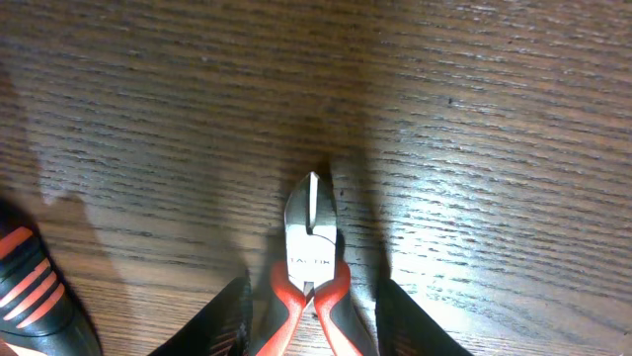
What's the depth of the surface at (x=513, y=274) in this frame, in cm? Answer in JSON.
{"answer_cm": 9.4}

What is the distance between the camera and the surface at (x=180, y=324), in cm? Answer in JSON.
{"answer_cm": 10.8}

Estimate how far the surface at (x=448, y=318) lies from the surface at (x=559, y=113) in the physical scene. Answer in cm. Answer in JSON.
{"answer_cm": 6.9}

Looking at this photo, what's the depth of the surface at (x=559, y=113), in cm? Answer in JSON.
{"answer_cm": 7.1}

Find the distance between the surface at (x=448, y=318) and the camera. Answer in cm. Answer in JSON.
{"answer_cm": 10.3}

